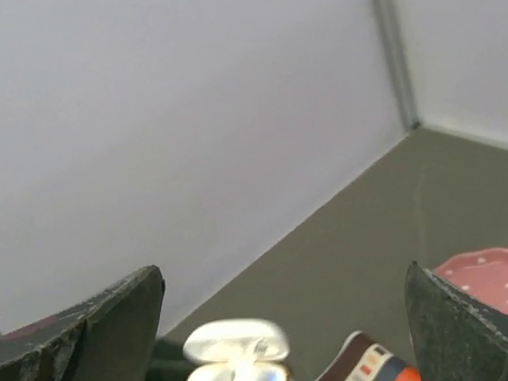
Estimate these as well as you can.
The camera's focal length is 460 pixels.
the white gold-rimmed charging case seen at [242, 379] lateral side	Left.
